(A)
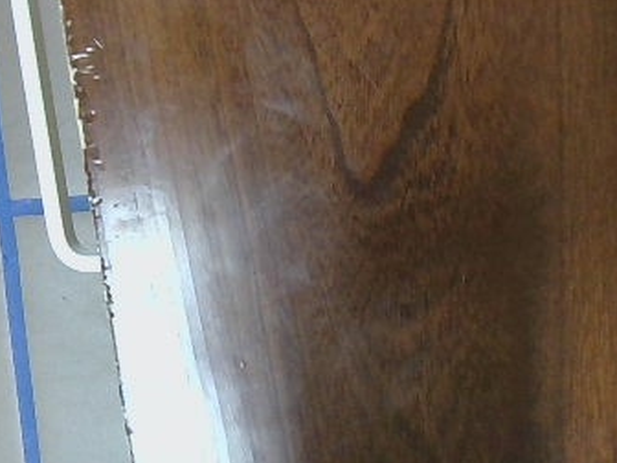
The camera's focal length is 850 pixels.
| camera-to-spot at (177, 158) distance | 0.306 m. |
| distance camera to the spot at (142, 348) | 0.312 m. |
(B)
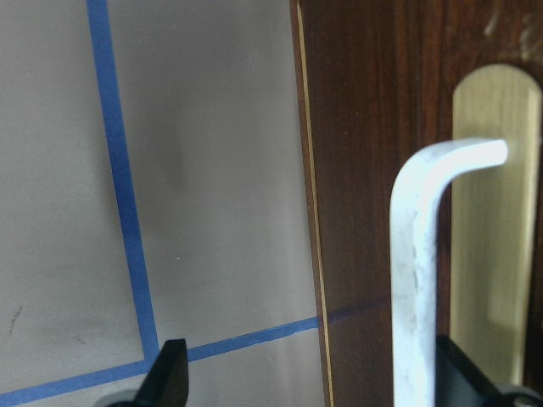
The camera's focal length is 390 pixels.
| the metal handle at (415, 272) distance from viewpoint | 0.115 m. |
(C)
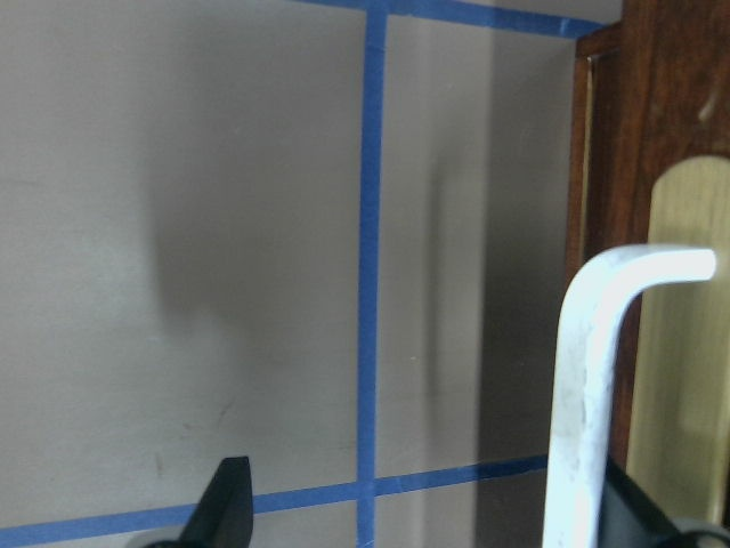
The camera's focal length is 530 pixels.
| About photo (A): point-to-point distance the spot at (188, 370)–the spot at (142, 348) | 0.019 m. |
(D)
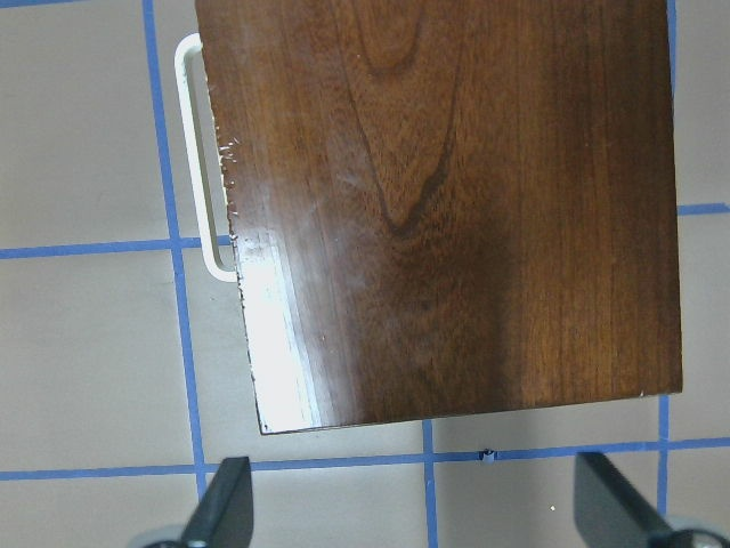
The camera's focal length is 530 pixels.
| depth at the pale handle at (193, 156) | 0.380 m. |
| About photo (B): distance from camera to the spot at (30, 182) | 0.216 m. |
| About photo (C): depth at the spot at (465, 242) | 0.275 m. |
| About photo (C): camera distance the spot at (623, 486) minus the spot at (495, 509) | -0.185 m. |
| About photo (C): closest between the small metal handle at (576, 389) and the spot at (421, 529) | The small metal handle at (576, 389). |
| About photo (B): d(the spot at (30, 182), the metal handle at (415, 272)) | 0.204 m. |
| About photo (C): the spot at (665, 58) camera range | 0.170 m. |
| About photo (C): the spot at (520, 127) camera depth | 0.274 m. |
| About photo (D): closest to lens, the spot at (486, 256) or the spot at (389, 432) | The spot at (486, 256). |
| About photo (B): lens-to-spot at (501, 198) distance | 0.115 m. |
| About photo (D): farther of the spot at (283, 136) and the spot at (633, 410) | The spot at (633, 410). |
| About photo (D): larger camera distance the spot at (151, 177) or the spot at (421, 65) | The spot at (151, 177). |
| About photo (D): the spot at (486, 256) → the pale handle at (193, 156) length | 0.220 m. |
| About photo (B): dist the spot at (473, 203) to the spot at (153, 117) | 0.177 m. |
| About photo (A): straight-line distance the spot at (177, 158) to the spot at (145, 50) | 0.039 m. |
